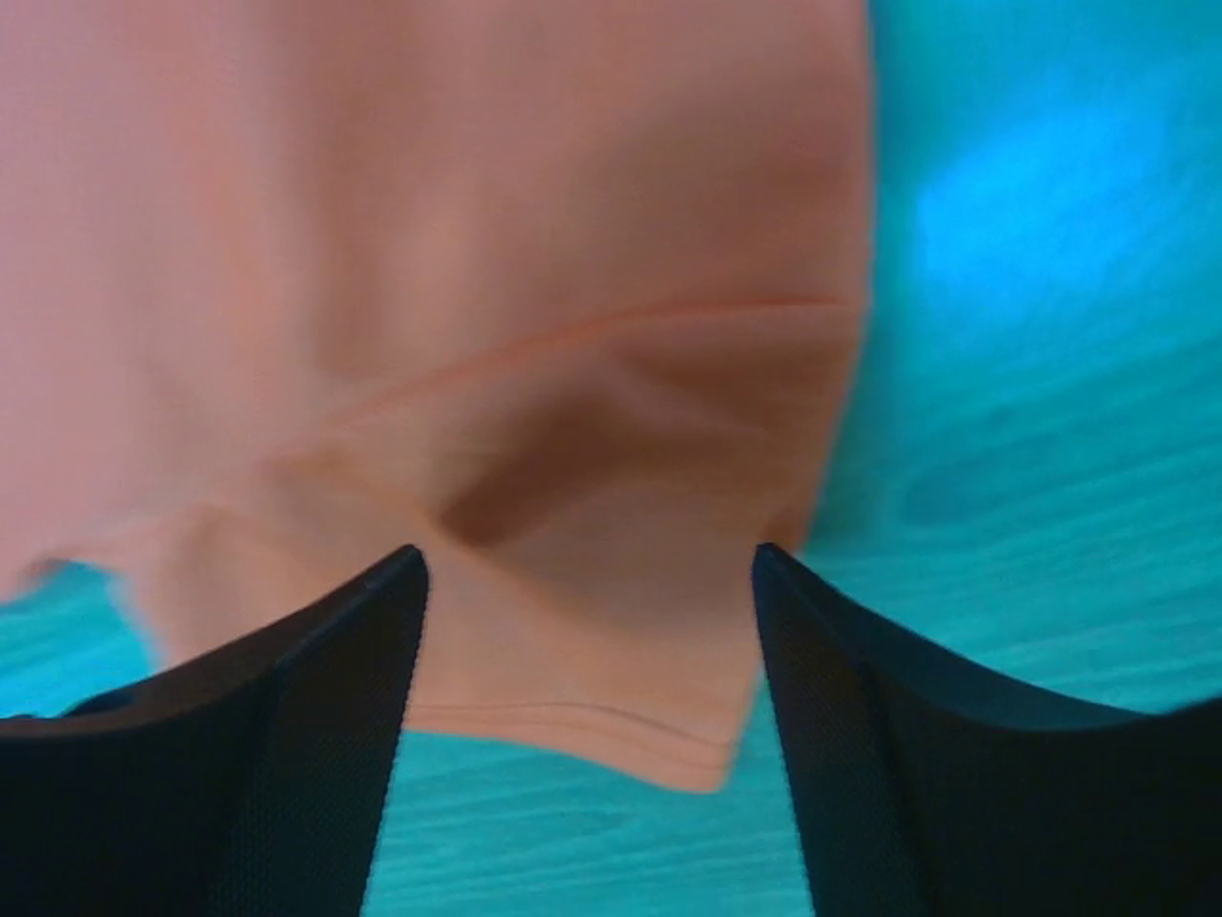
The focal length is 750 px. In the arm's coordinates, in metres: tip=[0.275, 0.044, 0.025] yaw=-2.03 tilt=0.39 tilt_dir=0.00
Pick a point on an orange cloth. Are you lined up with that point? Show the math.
Orange cloth: at (485, 281)
Where the gripper would land: (601, 517)
Offset right in the picture ~ -0.020 m
Offset up in the picture ~ 0.052 m
Picture right, in the arm's axes = (cos(yaw), sin(yaw)) = (cos(-2.03), sin(-2.03)) = (-0.443, -0.896)
Picture up, in the arm's axes = (-sin(yaw), cos(yaw)) = (0.896, -0.443)
Move = offset right * picture right + offset up * picture up = -0.020 * (-0.443, -0.896) + 0.052 * (0.896, -0.443) = (0.055, -0.005) m
Goal = tip + move = (0.275, 0.044) + (0.055, -0.005) = (0.330, 0.039) m
Length of the move = sqrt(0.055**2 + (-0.005)**2) = 0.055 m
Lined up (within 0.02 m)? 0.055 >= 0.02, so no
